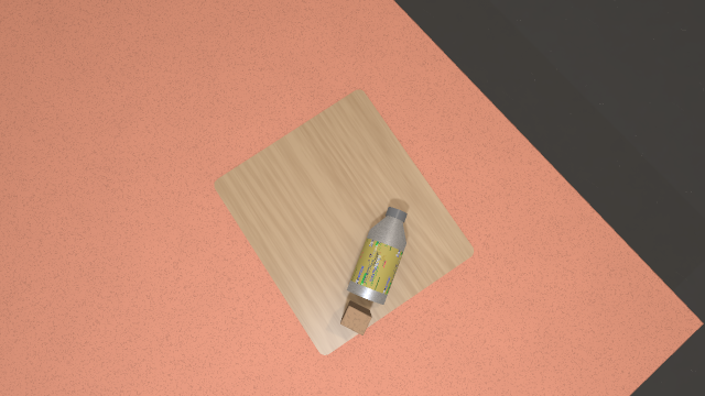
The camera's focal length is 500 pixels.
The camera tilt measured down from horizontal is 82 deg.
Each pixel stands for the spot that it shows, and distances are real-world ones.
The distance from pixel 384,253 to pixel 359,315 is 0.100 metres.
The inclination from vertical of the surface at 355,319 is 90 deg.
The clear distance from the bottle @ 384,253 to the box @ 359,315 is 0.013 metres.
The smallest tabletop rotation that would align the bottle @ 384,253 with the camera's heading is 25 deg.
